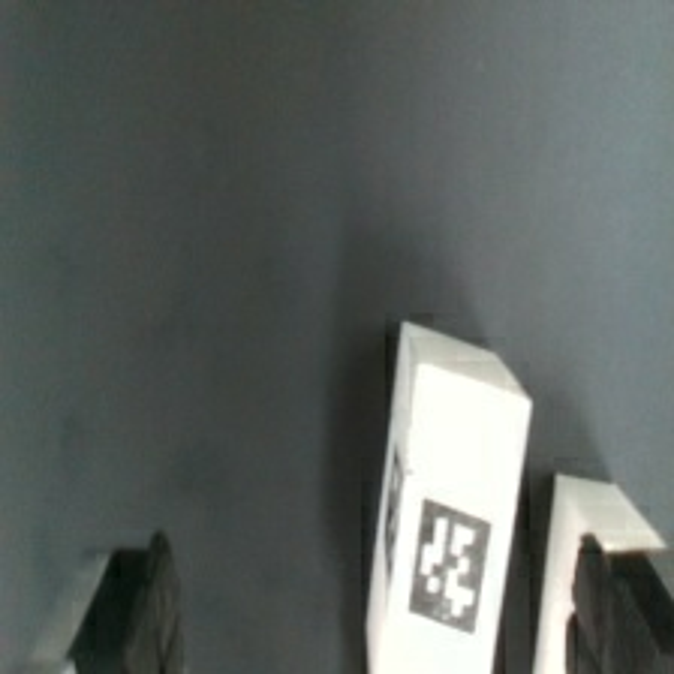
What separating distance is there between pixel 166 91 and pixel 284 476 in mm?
78

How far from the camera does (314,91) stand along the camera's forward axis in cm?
14.5

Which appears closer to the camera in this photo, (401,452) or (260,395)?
(401,452)

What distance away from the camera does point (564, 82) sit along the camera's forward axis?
14.5 centimetres

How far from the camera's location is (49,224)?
0.490 feet

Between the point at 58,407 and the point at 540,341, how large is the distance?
0.16 meters

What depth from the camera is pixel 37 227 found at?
0.15m

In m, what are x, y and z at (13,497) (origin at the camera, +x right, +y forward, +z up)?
(-0.110, 0.160, -0.031)

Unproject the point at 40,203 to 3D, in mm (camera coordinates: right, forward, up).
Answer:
(-94, 149, 23)

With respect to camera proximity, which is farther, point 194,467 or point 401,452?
point 194,467

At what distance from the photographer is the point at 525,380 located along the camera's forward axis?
0.511 feet

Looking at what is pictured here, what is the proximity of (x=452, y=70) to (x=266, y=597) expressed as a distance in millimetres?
115

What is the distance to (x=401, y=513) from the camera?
13.0 cm

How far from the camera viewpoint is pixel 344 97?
14.5 cm

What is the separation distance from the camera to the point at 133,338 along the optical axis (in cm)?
15.4

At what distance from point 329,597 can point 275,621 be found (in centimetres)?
1.9

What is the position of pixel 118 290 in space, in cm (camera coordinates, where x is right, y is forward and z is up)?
(-7.1, 15.2, 0.7)

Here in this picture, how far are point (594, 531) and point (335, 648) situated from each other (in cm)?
8.8

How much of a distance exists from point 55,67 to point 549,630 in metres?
0.18

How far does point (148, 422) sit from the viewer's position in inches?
6.18
